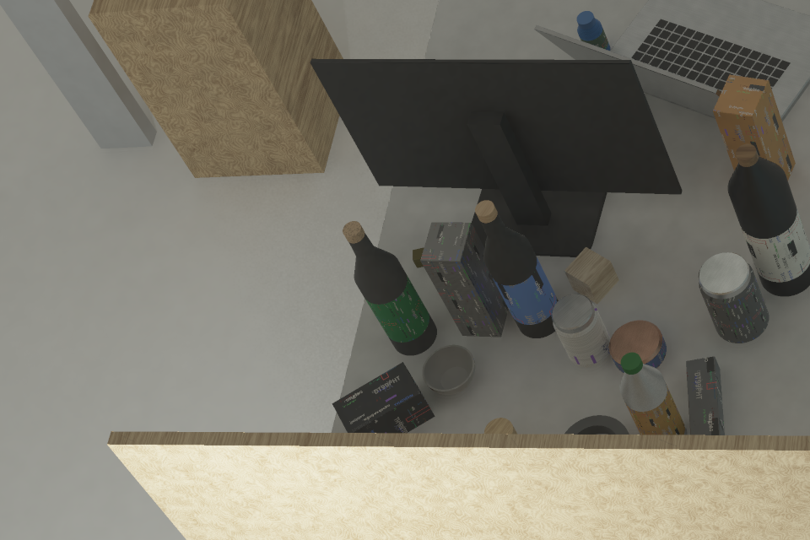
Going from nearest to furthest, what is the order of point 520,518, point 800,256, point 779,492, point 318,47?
point 779,492 → point 520,518 → point 800,256 → point 318,47

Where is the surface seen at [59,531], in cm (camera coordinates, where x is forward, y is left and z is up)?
(486.1, 73.2, -55.5)

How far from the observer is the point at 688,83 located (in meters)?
3.559

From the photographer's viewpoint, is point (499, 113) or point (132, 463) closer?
point (132, 463)

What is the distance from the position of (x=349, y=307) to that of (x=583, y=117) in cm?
152.0

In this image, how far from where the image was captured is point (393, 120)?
366.4 cm

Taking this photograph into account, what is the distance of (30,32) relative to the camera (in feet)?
16.877

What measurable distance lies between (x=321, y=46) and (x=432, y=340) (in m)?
1.637

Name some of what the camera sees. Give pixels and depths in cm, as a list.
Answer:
- bottle [649,398]: 332.2 cm

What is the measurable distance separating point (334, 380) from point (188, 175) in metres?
0.757

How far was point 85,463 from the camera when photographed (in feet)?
16.223

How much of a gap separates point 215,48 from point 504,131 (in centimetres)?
145.7

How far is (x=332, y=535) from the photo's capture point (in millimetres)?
3121

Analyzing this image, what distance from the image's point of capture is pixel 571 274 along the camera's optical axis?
3.623m

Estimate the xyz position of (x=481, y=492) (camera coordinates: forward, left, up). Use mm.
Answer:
(2926, -97, -284)

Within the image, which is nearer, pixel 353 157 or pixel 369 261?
pixel 369 261

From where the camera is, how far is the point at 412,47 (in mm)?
5339

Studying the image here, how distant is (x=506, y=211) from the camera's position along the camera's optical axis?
379.9 centimetres
